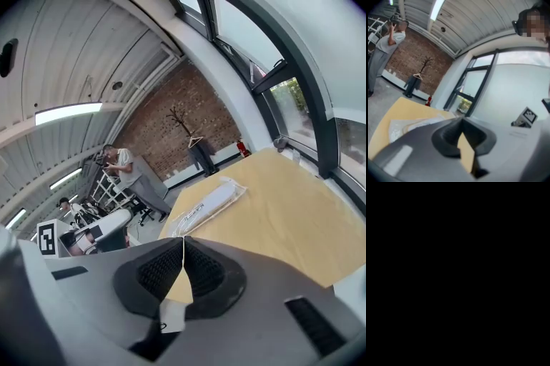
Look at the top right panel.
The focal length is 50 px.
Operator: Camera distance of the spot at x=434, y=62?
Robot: Approximately 2250 millimeters.
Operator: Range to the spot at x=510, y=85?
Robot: Approximately 704 millimeters.
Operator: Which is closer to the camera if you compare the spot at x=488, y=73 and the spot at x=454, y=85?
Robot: The spot at x=488, y=73.
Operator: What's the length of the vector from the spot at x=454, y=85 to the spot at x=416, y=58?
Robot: Approximately 2105 millimeters.
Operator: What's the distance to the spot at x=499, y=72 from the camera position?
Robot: Approximately 950 millimeters.
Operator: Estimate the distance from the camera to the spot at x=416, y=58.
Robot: Approximately 1790 millimeters.
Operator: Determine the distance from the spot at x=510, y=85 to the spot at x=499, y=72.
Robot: Approximately 385 millimeters.
